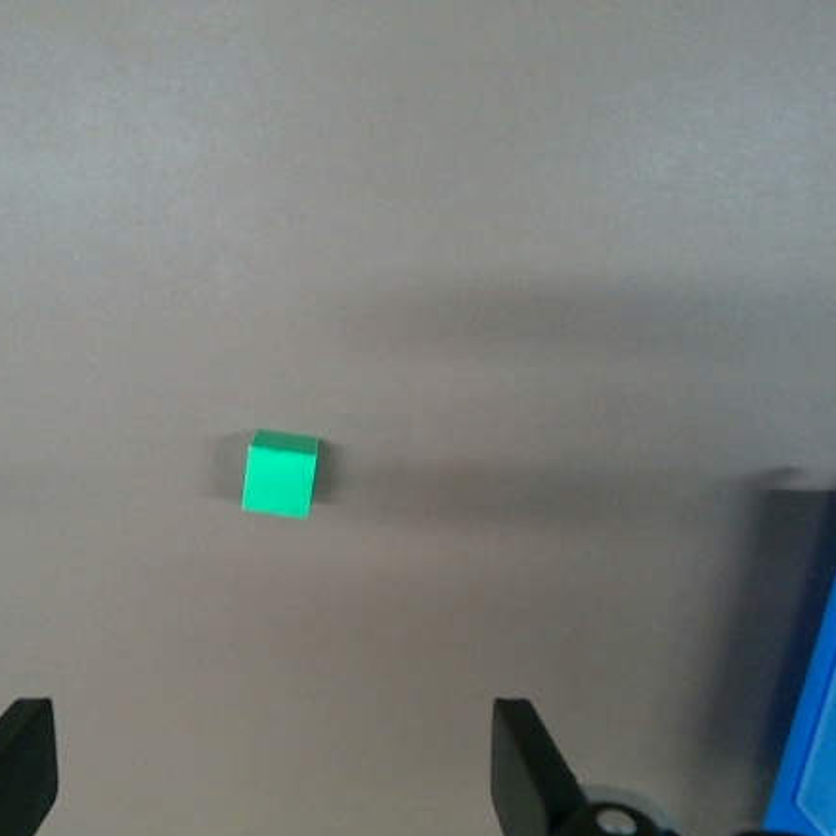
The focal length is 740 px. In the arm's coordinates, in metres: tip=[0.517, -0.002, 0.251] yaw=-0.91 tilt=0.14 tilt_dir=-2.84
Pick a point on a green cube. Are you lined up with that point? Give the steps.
Green cube: at (280, 477)
Spot straight below the gripper: (324, 479)
Error right in the picture ≈ -0.022 m
Error up in the picture ≈ 0.009 m
Picture right, in the arm's axes = (cos(yaw), sin(yaw)) = (cos(-0.91), sin(-0.91)) = (0.614, -0.790)
Picture up, in the arm's axes = (-sin(yaw), cos(yaw)) = (0.790, 0.614)
Move = error right × picture right + error up × picture up = -0.022 × (0.614, -0.790) + 0.009 × (0.790, 0.614) = (-0.006, 0.023) m
New position = tip + move = (0.517, -0.002) + (-0.006, 0.023) = (0.511, 0.021) m
Distance to move = √((-0.006)² + 0.023²) = 0.024 m
Lined up (within 0.02 m)? 0.024 ≥ 0.02, so no
